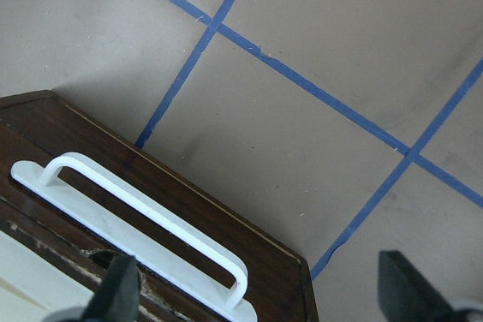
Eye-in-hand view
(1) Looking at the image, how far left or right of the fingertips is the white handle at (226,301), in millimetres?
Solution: 12 to the left
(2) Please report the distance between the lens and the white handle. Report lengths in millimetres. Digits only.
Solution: 284
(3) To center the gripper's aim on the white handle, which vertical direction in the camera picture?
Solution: down
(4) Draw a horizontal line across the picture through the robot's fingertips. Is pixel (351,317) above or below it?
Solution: below
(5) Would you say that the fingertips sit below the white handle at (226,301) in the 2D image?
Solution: no
